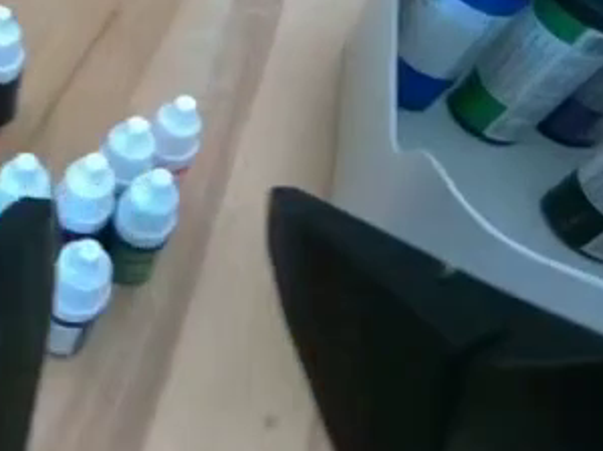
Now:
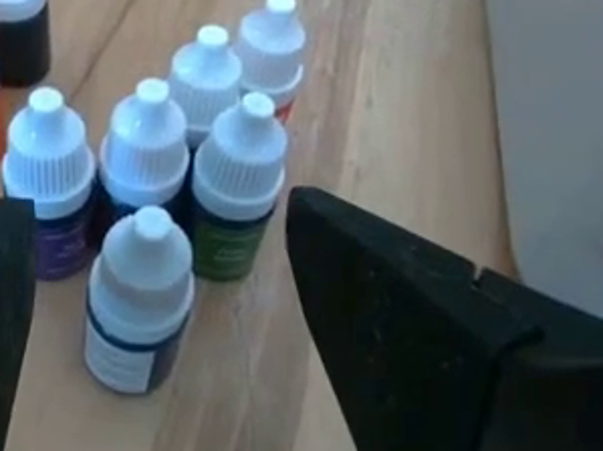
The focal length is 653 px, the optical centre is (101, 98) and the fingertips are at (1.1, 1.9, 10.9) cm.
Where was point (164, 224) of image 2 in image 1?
[97, 251]
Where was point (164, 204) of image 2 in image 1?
[96, 233]
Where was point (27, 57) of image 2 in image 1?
[2, 106]
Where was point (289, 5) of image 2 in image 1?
[191, 105]
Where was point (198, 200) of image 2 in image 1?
[118, 231]
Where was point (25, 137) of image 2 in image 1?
[8, 182]
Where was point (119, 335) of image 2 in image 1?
[60, 315]
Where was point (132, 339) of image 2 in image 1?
[67, 318]
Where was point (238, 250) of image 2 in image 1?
[140, 266]
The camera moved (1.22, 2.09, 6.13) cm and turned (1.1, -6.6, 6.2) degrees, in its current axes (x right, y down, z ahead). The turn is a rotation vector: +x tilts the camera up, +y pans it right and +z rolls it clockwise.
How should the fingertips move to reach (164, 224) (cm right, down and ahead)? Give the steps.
Match in image 1: (97, 251)
Lens distortion: small
With the camera's turn undone = (97, 251) rotated by (-1.1, 6.6, -6.2) degrees = (190, 261)
Parallax in y = 261 − 224 = 37 px
Pixels from centre = 261 − 98 = 163 px
Depth = (focal length × move down − pixels from centre × move ahead) / parallax = (653 × 2.09 − 163 × 6.13) / 37 = (1364.77 − 999.19) / 37 = 365.58 / 37 = 9.9 cm
Right of the camera = (x − centre x) × depth / focal length = (164 − 101) × 9.9 / 653 = 1.0 cm
Down from the camera = (y − centre y) × depth / focal length = (224 − 98) × 9.9 / 653 = 1.9 cm
From the fingertips = (right, down, depth) − fingertips = (1.0, 1.9, 9.9) − (1.1, 1.9, 10.9) = (-0.1, 0.0, -1.0) cm
Between the fingers? yes
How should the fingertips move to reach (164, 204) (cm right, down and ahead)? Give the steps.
Match in image 1: (96, 233)
Lens distortion: small
With the camera's turn undone = (96, 233) rotated by (-1.1, 6.6, -6.2) degrees = (187, 243)
Parallax in y = 243 − 204 = 39 px
Pixels from centre = 243 − 98 = 145 px
Depth = (focal length × move down − pixels from centre × move ahead) / parallax = (653 × 2.09 − 145 × 6.13) / 39 = (1364.77 − 888.85) / 39 = 475.92 / 39 = 12.2 cm
Right of the camera = (x − centre x) × depth / focal length = (164 − 101) × 12.2 / 653 = 1.2 cm
Down from the camera = (y − centre y) × depth / focal length = (204 − 98) × 12.2 / 653 = 2.0 cm
From the fingertips = (right, down, depth) − fingertips = (1.2, 2.0, 12.2) − (1.1, 1.9, 10.9) = (0.1, 0.1, 1.3) cm
Between the fingers? maybe
